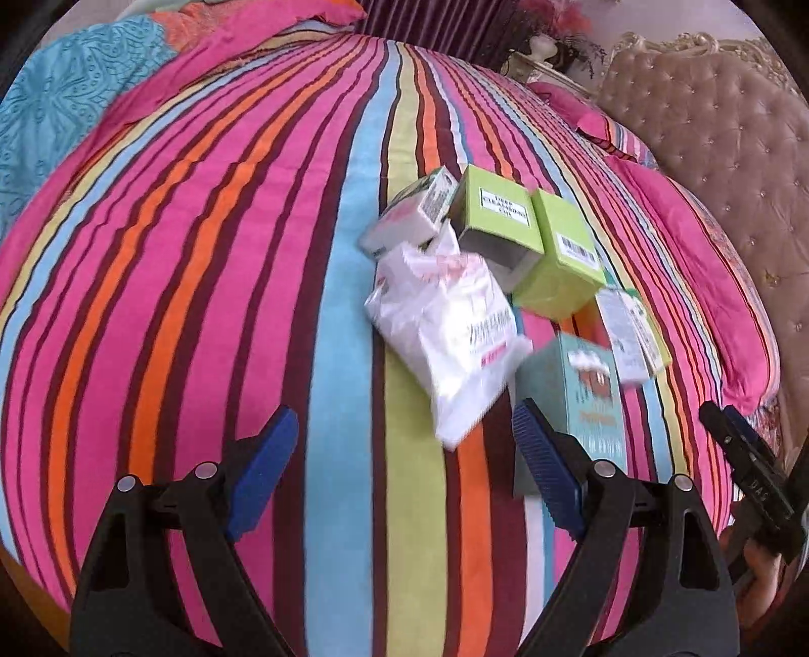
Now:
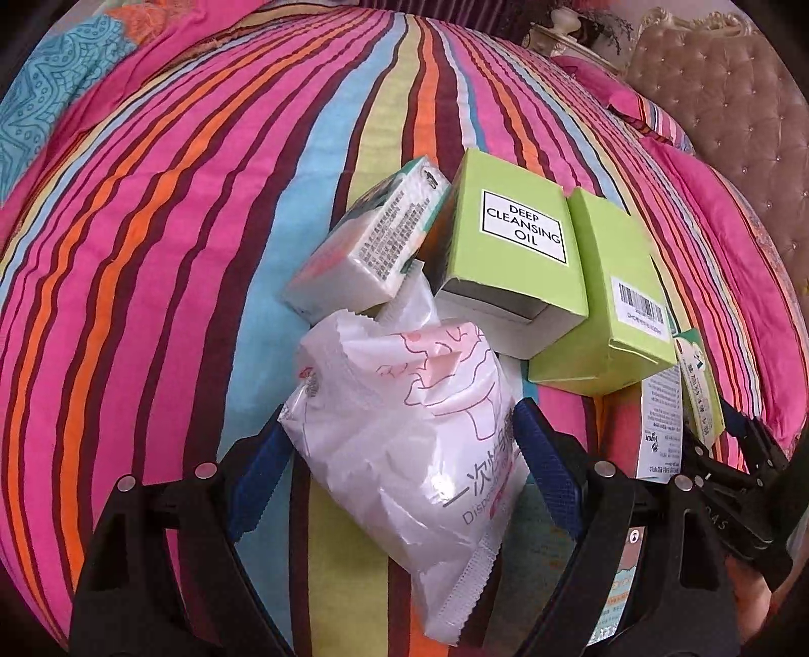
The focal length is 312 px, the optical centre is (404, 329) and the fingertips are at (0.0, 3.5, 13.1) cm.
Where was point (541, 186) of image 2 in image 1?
[514, 188]
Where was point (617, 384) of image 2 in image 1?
[570, 306]
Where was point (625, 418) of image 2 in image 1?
[589, 332]
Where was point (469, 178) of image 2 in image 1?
[471, 180]
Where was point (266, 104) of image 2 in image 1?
[310, 122]
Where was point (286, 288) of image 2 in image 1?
[361, 238]
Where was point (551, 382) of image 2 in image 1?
[528, 305]
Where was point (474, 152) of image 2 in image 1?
[472, 166]
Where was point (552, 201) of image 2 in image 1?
[520, 196]
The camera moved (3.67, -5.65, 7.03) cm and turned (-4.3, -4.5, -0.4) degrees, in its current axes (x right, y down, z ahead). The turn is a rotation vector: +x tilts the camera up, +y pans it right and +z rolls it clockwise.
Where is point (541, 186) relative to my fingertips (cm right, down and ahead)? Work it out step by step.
In image 1: (514, 188)
Lens distortion: too large to triangulate
Depth ≈ 12.6 cm
Right of the camera ≈ 6.5 cm
Down from the camera ≈ -6.8 cm
From the fingertips = (right, down, depth) − fingertips = (6.5, -6.8, 12.6) − (0.0, 3.5, 13.1) = (6.5, -10.3, -0.5) cm
Between the fingers? no
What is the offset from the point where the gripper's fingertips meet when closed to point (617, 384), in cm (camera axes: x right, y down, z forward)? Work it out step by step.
In image 1: (570, 306)
Lens distortion: too large to triangulate
Depth ≈ 12.0 cm
Right of the camera ≈ 10.0 cm
Down from the camera ≈ 2.6 cm
From the fingertips = (right, down, depth) − fingertips = (10.0, 2.6, 12.0) − (0.0, 3.5, 13.1) = (10.0, -0.9, -1.1) cm
Between the fingers? no
